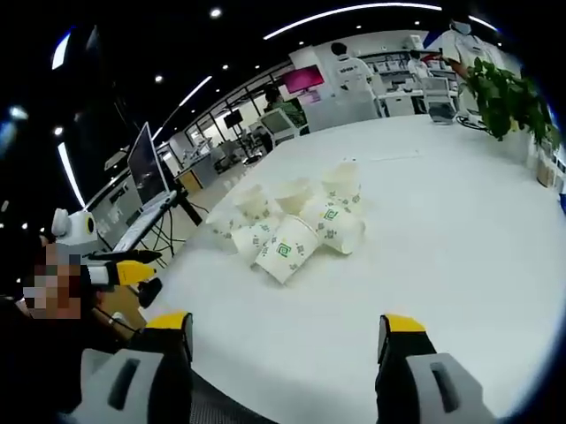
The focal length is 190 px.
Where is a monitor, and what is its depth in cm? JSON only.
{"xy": [297, 79], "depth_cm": 211.8}
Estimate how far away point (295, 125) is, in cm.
197.9
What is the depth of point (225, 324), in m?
0.246
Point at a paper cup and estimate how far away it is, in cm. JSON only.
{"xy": [294, 243], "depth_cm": 24.3}
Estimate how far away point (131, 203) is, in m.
4.387
